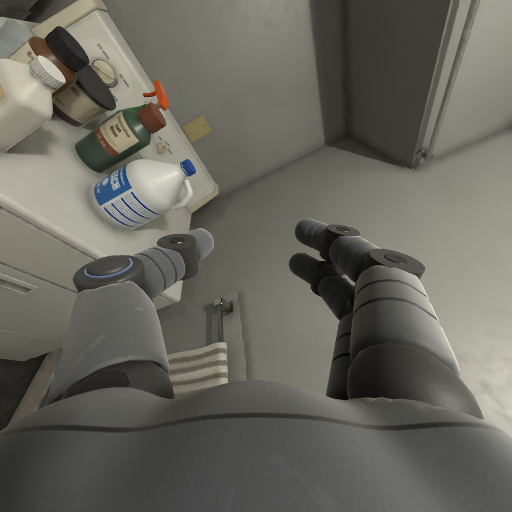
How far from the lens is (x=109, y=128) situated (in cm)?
48.6

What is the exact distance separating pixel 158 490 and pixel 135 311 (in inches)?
2.26

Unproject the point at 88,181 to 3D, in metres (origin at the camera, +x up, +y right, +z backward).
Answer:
(0.209, -0.469, -0.515)

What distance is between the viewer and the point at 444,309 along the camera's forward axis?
44.5 centimetres

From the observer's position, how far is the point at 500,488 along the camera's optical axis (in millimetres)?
23

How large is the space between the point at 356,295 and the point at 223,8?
1136 millimetres

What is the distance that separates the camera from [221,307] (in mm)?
616

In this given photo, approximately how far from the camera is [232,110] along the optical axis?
0.913m

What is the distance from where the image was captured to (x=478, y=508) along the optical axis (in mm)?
22

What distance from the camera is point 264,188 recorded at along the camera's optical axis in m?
1.082

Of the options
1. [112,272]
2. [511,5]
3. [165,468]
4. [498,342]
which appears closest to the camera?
[165,468]

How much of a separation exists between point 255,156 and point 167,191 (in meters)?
0.754

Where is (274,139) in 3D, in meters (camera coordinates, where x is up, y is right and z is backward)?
(0.658, 0.105, -1.038)

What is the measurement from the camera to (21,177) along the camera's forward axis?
1.231ft

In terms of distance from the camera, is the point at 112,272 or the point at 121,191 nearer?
the point at 112,272

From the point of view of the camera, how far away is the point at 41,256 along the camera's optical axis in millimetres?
445

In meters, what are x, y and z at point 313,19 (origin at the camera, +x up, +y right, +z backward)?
(0.955, 0.232, -0.742)

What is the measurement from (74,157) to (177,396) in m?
0.704

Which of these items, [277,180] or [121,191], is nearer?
[121,191]

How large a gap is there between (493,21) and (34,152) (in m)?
1.156

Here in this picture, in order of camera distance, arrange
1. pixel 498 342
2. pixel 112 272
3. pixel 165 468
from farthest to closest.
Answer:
pixel 498 342 → pixel 112 272 → pixel 165 468

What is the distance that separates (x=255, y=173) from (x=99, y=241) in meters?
0.930

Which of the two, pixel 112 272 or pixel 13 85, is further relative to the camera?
pixel 13 85
